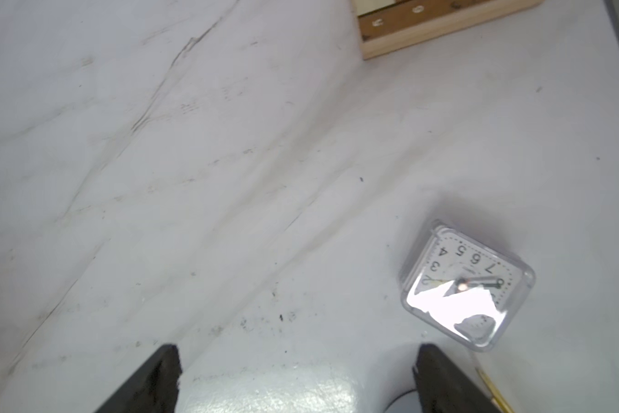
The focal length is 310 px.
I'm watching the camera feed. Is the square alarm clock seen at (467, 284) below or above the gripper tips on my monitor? Above
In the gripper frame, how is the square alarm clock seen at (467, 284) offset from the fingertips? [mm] Right 103 millimetres, down 44 millimetres and forward 82 millimetres
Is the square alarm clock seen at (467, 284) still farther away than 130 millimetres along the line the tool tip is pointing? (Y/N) N
